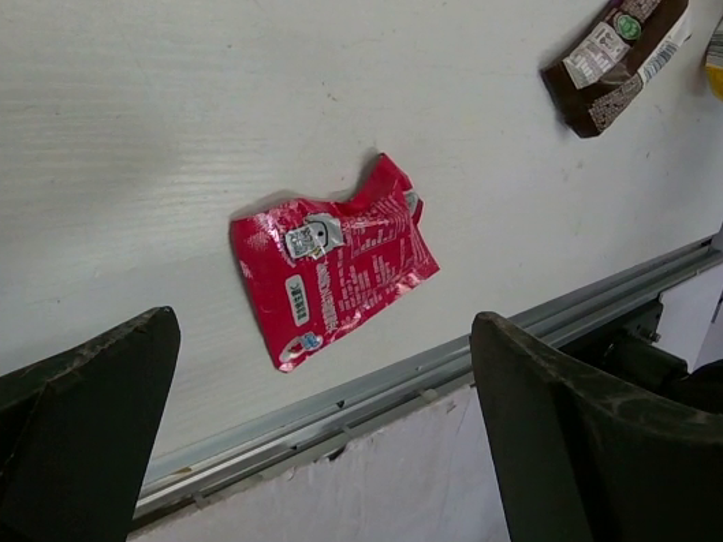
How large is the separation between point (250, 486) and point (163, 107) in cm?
19.9

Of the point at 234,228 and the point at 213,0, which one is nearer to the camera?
the point at 213,0

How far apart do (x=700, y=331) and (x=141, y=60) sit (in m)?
0.746

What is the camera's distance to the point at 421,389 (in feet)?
1.173

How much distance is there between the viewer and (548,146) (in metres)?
0.344

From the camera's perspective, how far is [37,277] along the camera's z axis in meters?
0.179

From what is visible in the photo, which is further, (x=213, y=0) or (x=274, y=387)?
(x=274, y=387)

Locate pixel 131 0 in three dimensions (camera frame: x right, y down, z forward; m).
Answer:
(-0.074, -0.087, 0.167)

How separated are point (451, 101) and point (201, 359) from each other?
0.176 m

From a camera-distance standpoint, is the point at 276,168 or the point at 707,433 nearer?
the point at 707,433

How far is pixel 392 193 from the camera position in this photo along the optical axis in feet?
0.819

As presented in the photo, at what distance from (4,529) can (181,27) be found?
0.160m

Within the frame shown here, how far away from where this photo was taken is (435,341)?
1.121ft

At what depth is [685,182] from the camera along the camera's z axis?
504 mm

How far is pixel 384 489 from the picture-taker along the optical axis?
36.5 cm

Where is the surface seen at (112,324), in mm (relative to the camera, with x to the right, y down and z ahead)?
(-96, 21, 203)

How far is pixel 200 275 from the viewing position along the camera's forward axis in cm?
21.9

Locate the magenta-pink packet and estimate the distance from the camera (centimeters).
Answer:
[331, 264], 24.9 centimeters
